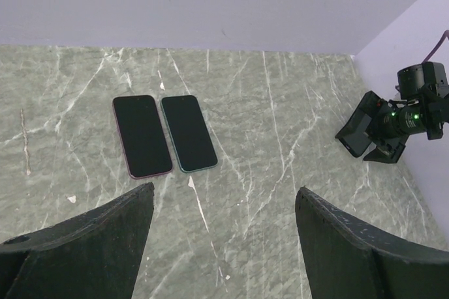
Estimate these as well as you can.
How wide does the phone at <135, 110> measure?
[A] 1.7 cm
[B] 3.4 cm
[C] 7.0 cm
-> C
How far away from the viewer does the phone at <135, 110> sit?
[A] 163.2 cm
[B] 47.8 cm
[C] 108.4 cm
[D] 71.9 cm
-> B
